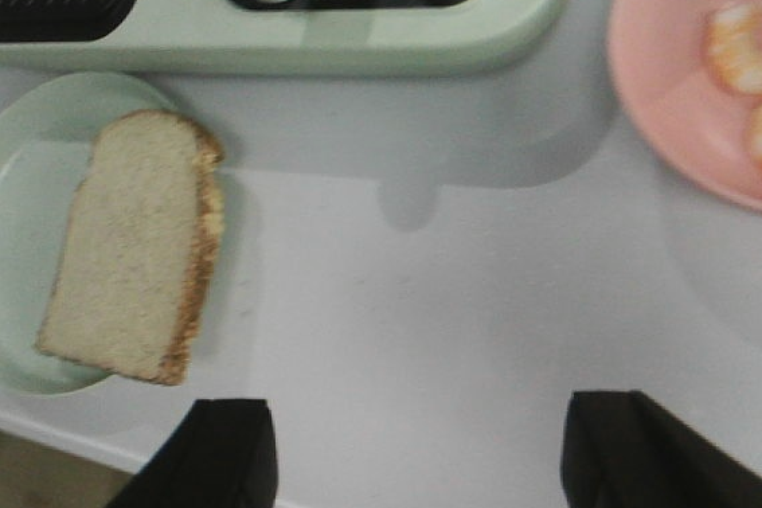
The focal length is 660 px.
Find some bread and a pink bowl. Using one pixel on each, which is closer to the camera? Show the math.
Bread: pixel (145, 213), depth ≈ 33.9 cm
Pink bowl: pixel (690, 118), depth ≈ 26.9 cm
Compare the depths: 26.9 < 33.9
Answer: pink bowl
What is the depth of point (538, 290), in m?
0.291
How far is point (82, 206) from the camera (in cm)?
36.7
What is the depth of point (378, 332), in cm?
31.3
